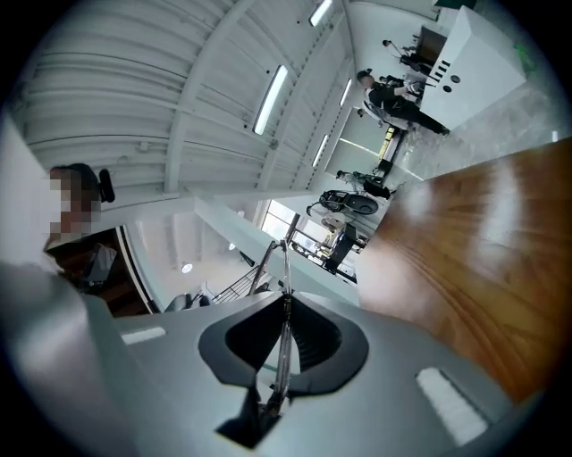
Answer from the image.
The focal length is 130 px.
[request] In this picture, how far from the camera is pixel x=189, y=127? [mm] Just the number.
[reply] 1210
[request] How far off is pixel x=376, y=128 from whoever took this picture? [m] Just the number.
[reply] 3.976
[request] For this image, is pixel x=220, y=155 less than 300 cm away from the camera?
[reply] Yes
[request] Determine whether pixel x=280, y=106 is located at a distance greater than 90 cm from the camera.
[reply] Yes
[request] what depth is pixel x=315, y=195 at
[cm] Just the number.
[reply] 592.4
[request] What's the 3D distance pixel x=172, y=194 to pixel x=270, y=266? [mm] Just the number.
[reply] 1422
